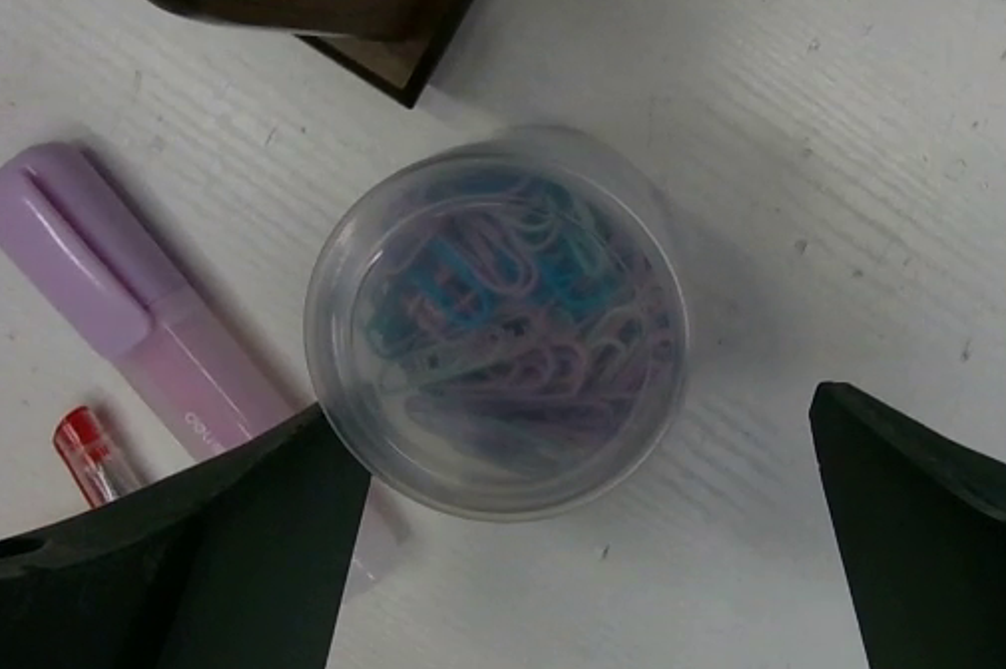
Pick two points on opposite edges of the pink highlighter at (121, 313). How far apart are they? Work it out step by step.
Actual size ≈ 2.3 cm
Edges: (88, 344), (174, 266)
Apparent size = sqrt((174 - 88)^2 + (344 - 266)^2) = 116 px
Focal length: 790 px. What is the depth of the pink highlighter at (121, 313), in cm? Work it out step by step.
Distance from the camera = focal length * actual size / apparent size = 790 * 2.3 / 116 = 15.7 cm
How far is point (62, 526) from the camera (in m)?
0.08
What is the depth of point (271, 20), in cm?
9.0
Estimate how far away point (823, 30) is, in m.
0.15
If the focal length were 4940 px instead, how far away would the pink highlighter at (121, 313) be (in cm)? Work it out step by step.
Distance from the camera = focal length * actual size / apparent size = 4940 * 2.3 / 116 = 97.9 cm
